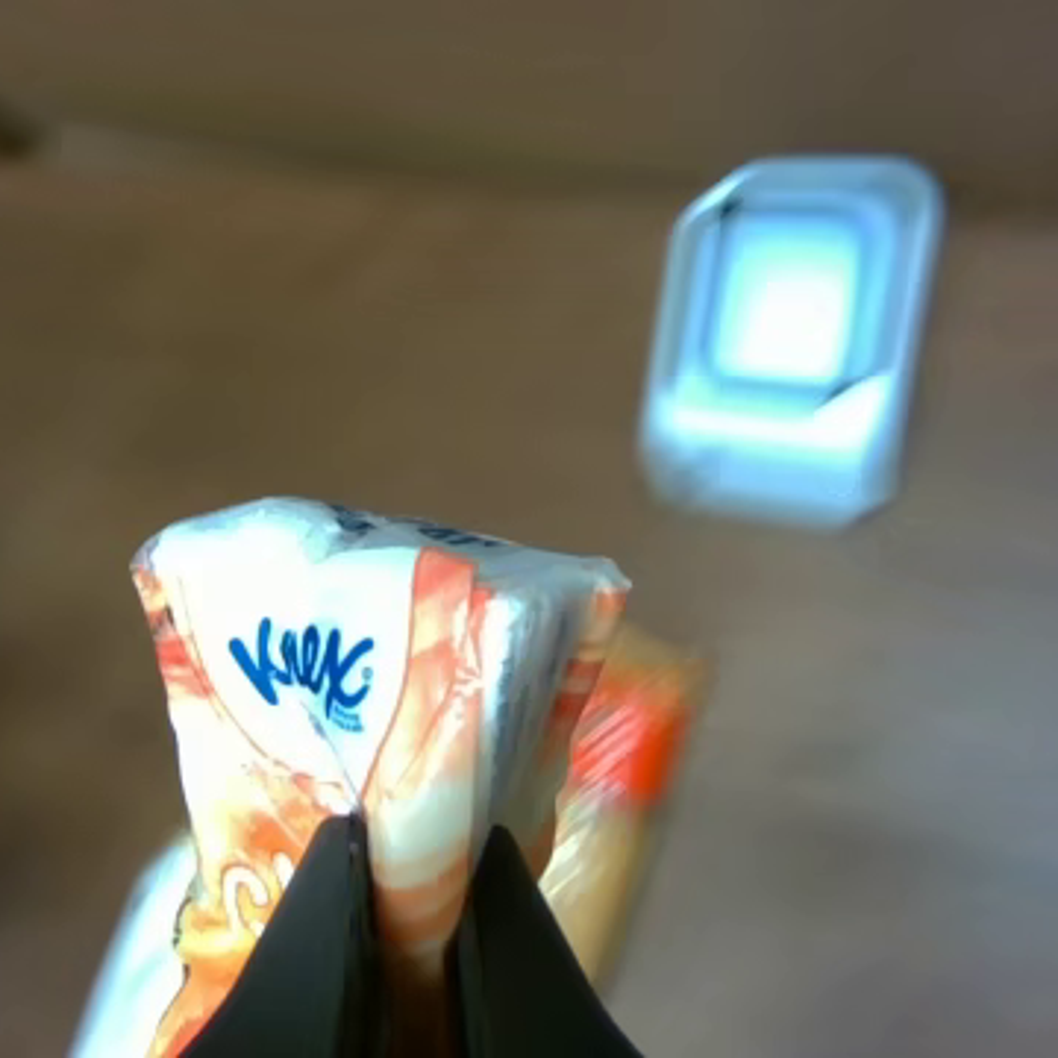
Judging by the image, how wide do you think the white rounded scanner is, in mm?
About 101 millimeters.

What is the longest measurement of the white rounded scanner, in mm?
About 152 millimeters.

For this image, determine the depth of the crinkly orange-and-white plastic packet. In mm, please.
About 87 millimeters.

